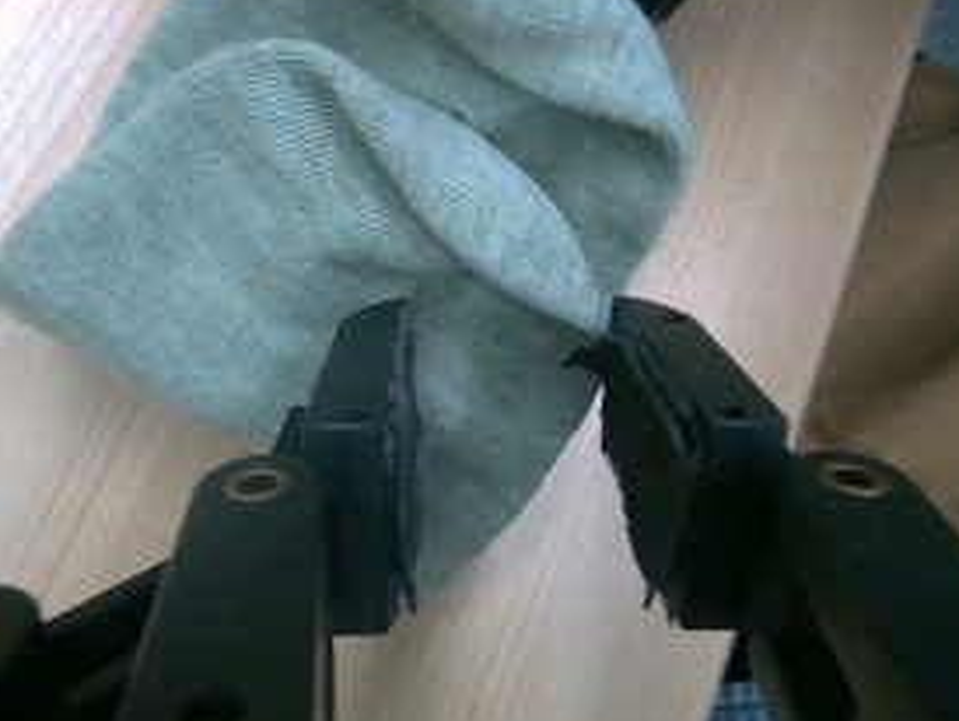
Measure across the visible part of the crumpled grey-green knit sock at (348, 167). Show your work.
Physical size ≈ 6.8 cm
Opposite edges: (149, 35), (595, 331)
Size in the image = √((595 - 149)² + (331 - 35)²) = 535 px
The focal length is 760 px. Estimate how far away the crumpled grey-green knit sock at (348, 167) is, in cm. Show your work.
Depth = focal length · physical size / size in the image = 760 · 6.8 / 535 = 9.7 cm
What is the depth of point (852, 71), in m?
0.159
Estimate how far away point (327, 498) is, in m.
0.076
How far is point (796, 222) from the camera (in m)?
0.152
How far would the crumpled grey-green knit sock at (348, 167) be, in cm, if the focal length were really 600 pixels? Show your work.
Depth = focal length · physical size / size in the image = 600 · 6.8 / 535 = 7.6 cm
